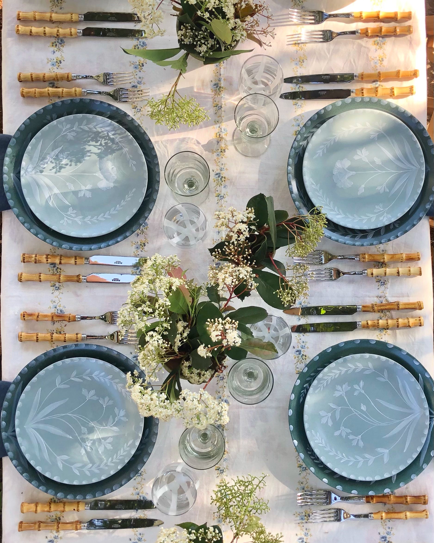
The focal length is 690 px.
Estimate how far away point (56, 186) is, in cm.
119.6
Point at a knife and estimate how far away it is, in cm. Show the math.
Position in the image: (91, 524)
Edge pixels: (18, 527), (162, 522)
Apparent span = sqrt((162 - 18)^2 + (527 - 522)^2) = 144 px
Real span: about 24.7 cm
Distance = focal length * real span / apparent span = 690 * 24.7 / 144 = 118.4 cm
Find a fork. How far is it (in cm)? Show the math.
Position in the image: (352, 14)
Edge pixels: (273, 18), (411, 14)
Apparent span = sqrt((411 - 273)^2 + (18 - 14)^2) = 138 px
Real span: about 24.8 cm
Distance = focal length * real span / apparent span = 690 * 24.8 / 138 = 124.0 cm
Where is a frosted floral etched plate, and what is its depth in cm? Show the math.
Position in the image: (78, 421)
Edge pixels: (78, 358), (78, 484)
Apparent span = 484 - 358 = 126 px
Real span: about 21.5 cm
Distance = focal length * real span / apparent span = 690 * 21.5 / 126 = 117.7 cm
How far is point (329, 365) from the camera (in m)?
1.177
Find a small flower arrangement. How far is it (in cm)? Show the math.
Position in the image: (184, 342)
Edge pixels: (166, 257), (201, 427)
Apparent span = sqrt((201 - 166)^2 + (427 - 257)^2) = 174 px
Real span: about 24.0 cm
Distance = focal length * real span / apparent span = 690 * 24.0 / 174 = 95.2 cm
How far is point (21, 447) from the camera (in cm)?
115.9
